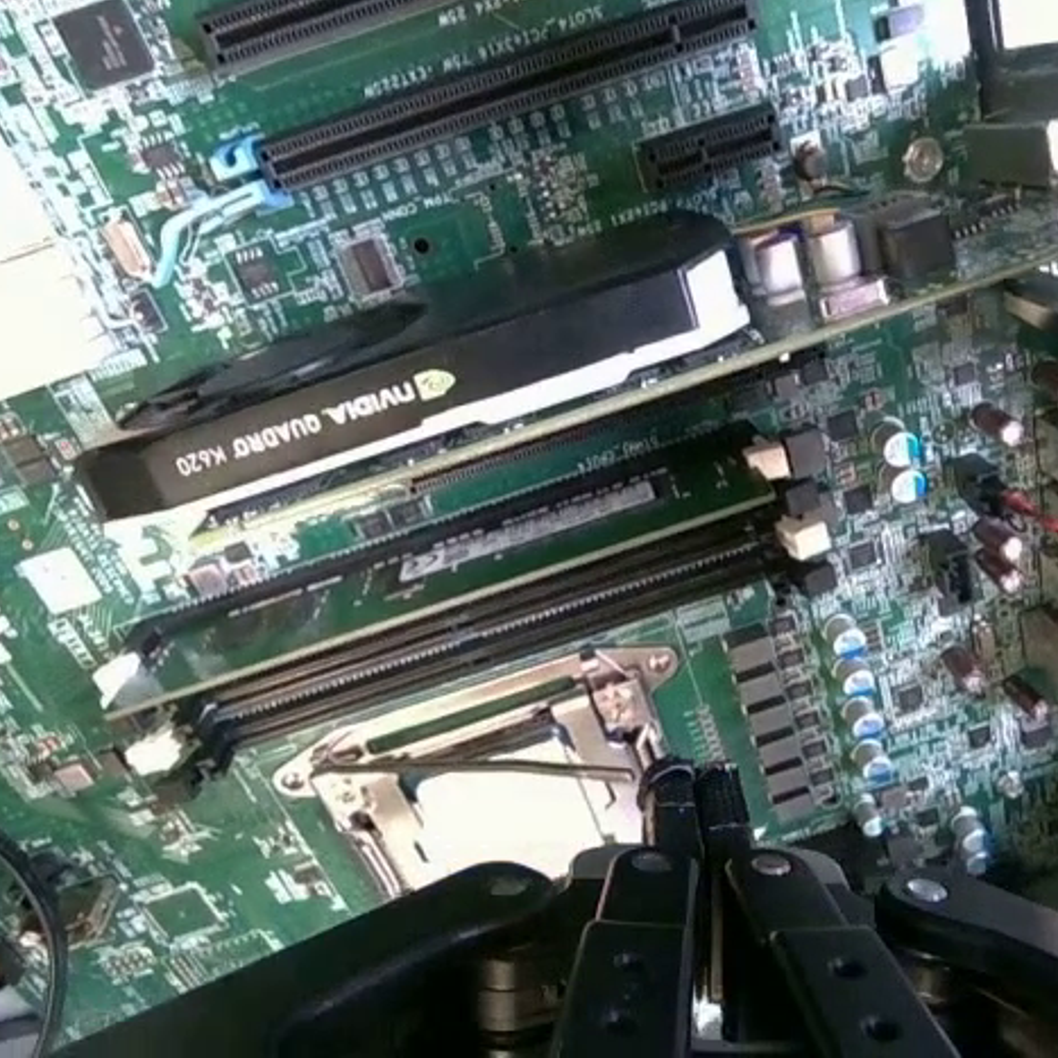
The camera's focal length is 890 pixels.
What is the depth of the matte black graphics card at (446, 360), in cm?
11.4
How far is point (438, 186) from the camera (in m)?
0.165
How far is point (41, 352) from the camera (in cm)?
15.6
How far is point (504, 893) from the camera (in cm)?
9.9
